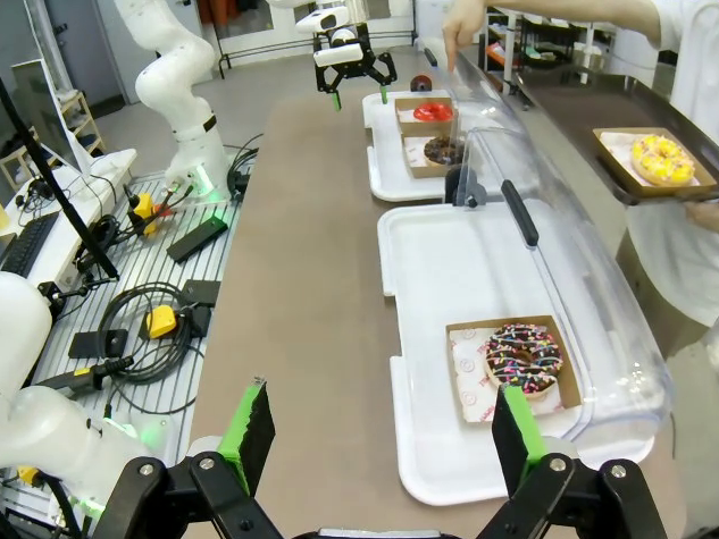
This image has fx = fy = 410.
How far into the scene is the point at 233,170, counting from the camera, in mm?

1065 millimeters

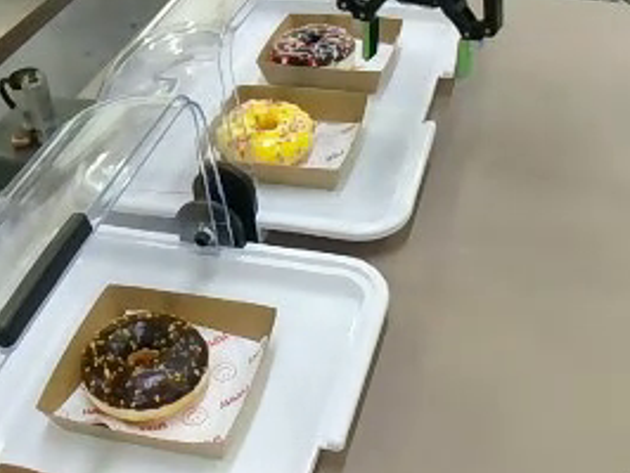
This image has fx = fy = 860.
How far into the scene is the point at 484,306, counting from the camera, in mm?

700 millimeters

